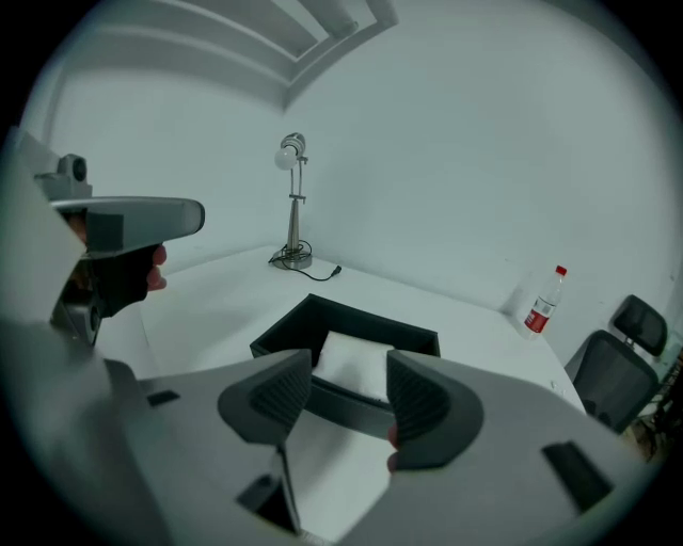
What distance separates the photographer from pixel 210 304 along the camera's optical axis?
1.067 feet

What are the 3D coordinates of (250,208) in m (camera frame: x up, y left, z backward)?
(0.289, 0.431, -0.651)

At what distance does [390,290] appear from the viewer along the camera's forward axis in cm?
50.4

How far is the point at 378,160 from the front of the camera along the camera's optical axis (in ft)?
1.587

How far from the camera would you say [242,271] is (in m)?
0.496

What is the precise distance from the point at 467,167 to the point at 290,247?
0.648 metres

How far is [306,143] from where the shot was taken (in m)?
0.583

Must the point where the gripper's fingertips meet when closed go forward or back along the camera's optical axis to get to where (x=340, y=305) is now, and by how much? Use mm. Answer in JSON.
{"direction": "forward", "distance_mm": 138}

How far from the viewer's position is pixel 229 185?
1.750 feet

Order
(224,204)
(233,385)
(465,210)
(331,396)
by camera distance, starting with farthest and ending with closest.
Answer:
1. (224,204)
2. (465,210)
3. (331,396)
4. (233,385)

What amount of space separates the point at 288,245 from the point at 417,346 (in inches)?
20.67

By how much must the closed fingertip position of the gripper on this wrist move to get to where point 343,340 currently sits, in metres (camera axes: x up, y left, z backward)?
(-0.045, -0.005, -0.110)

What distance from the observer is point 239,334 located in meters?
0.272

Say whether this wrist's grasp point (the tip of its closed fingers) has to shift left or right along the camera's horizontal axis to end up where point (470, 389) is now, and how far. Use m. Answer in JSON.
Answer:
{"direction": "right", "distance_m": 0.059}

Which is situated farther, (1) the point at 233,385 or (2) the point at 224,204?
(2) the point at 224,204

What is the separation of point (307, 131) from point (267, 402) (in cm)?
84.9

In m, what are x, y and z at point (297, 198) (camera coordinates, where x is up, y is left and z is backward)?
(0.249, 0.162, -0.514)

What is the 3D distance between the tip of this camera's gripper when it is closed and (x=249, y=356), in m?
0.221

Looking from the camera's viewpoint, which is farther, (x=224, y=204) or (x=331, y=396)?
(x=224, y=204)

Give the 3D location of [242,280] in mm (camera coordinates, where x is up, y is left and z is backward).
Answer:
(-30, 310, -445)

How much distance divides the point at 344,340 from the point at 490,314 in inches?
20.83

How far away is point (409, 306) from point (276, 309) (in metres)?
0.348

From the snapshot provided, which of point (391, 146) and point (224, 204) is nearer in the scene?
point (391, 146)

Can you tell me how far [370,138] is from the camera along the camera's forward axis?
1.534ft

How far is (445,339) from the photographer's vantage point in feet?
1.046

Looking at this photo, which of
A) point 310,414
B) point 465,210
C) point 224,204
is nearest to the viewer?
point 310,414

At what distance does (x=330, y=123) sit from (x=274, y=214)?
1.663 feet
